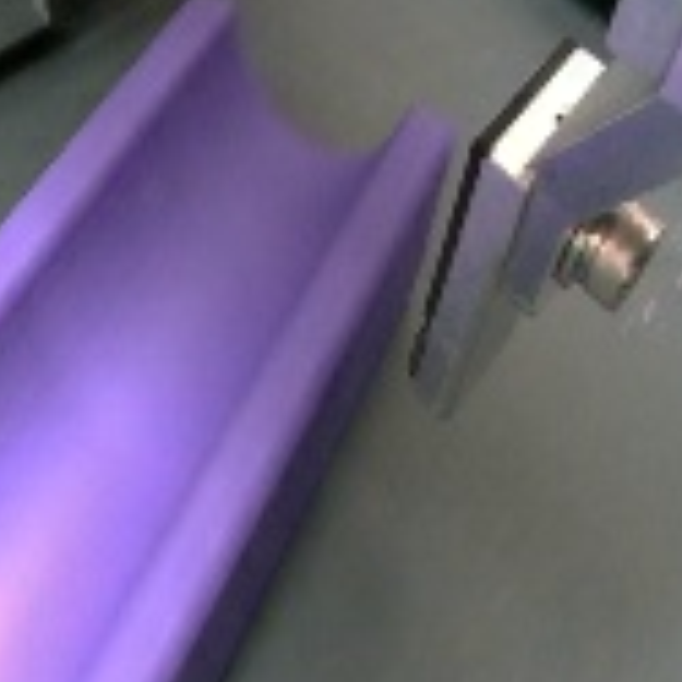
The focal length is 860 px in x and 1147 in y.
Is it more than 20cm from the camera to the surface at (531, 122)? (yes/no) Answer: No
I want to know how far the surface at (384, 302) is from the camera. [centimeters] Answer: 15.8
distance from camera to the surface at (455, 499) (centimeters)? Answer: 17.0
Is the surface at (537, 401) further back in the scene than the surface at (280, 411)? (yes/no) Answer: Yes
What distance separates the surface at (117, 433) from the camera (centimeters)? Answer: 13.9
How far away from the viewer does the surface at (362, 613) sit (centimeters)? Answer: 15.6
